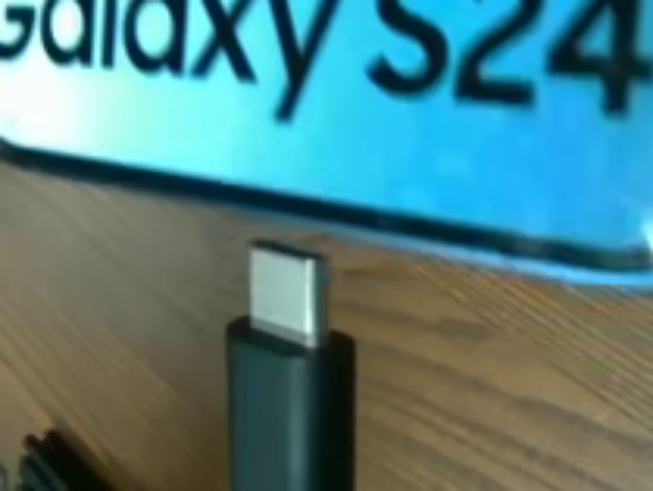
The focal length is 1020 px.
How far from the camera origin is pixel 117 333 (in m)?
0.52

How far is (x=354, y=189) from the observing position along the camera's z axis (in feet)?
0.22

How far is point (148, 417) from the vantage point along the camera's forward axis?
50.9 centimetres

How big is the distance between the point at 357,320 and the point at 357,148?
338 millimetres

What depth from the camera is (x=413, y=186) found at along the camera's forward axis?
0.07 m

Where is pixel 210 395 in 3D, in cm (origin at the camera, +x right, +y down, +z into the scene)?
(-5.4, 7.0, 47.3)

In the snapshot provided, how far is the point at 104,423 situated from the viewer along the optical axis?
537 millimetres

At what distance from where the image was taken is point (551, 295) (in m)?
0.34

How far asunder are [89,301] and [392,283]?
212mm

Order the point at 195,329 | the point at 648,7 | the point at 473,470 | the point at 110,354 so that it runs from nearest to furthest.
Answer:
the point at 648,7 < the point at 473,470 < the point at 195,329 < the point at 110,354

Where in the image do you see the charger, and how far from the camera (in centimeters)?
(295,436), 8.6 centimeters

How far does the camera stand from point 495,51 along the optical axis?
0.203 feet

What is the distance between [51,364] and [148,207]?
0.429ft

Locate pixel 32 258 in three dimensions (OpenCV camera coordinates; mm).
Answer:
(-168, 7, 576)

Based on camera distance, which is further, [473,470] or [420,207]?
[473,470]

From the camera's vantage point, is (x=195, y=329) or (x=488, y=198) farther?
(x=195, y=329)

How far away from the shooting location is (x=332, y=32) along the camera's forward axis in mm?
69

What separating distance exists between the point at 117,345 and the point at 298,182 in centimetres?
46.7
